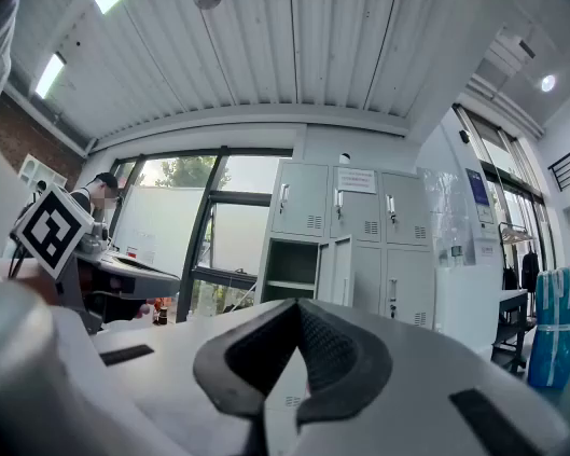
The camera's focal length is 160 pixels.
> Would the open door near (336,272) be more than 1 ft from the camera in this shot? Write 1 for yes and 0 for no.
1
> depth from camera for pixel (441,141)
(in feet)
4.4 ft
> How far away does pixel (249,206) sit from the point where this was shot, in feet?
5.7 ft
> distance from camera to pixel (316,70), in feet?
3.6 ft
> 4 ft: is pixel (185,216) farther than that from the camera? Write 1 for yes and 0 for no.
1
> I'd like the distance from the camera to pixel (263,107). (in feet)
4.9 ft
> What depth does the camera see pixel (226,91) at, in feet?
4.5 ft
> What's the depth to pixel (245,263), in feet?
5.4 ft
